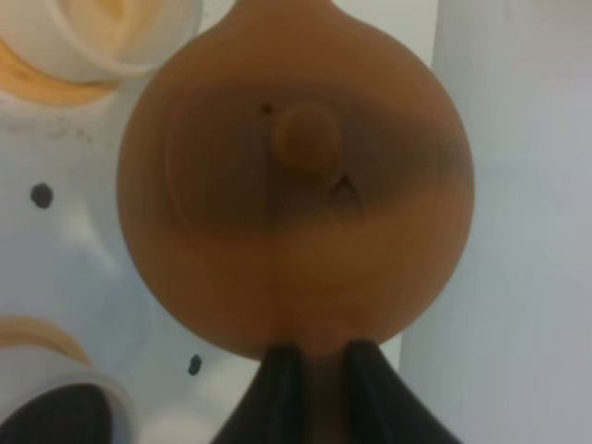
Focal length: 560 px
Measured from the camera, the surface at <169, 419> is 9 in away.
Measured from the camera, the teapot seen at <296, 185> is 5 in away.
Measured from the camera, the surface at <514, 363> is 14 in away.
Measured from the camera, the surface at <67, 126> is 7 in away.
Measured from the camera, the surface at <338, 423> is 4 in away.
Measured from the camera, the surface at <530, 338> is 14 in away.
